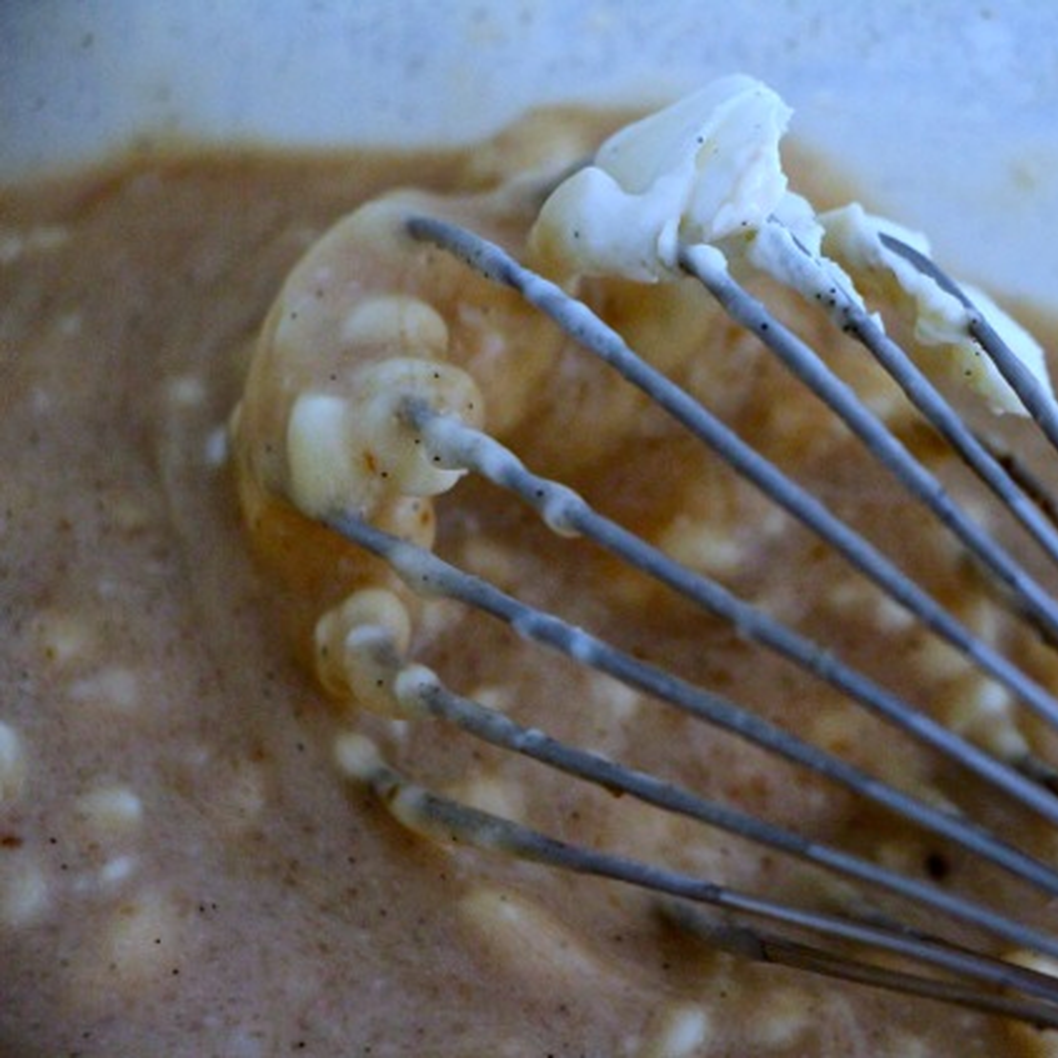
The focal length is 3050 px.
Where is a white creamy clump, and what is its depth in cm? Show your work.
Position in the image: (754, 226)
Opposite edges: (594, 161), (1044, 356)
Apparent size = √((1044 - 594)² + (356 - 161)²) = 490 px
True size ≈ 5.0 cm
Depth = focal length · true size / apparent size = 3050 · 5.0 / 490 = 31.1 cm
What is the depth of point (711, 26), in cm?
37.1
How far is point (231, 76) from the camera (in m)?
0.357
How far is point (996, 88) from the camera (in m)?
0.375
